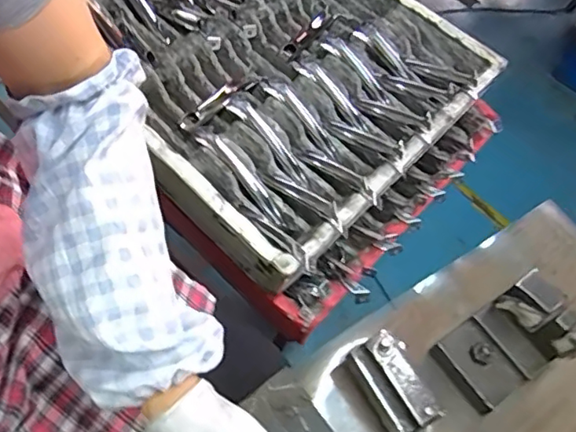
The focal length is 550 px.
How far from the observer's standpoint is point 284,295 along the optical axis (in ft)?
2.453

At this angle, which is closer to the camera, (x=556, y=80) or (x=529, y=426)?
(x=529, y=426)

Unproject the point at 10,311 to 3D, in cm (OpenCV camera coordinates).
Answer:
(-23.9, 8.2, 46.2)

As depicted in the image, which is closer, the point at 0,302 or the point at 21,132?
the point at 21,132

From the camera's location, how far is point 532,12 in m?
2.048

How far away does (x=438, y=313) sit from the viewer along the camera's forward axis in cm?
52.3

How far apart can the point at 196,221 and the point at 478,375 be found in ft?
1.252

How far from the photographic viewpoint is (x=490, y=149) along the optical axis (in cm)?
204.4

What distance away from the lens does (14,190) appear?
0.498 m

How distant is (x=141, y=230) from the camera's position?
15.33 inches

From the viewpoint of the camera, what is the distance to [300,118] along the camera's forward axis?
0.772 m

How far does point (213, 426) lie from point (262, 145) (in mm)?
438

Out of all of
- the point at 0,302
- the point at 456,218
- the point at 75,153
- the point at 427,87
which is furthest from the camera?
the point at 456,218

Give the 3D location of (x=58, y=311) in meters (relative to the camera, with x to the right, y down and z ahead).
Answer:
(-0.162, 0.067, 0.384)

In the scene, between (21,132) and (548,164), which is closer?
(21,132)

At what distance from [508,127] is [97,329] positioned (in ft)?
6.230

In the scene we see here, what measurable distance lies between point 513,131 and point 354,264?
1.408 metres

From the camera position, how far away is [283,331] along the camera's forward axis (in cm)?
79.2

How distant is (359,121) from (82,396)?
52.6 centimetres

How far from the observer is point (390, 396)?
0.441 m

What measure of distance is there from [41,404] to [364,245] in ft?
1.674

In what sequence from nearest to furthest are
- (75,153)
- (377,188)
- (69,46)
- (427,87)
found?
(69,46)
(75,153)
(377,188)
(427,87)

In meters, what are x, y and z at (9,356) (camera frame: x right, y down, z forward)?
(-0.239, 0.120, 0.466)
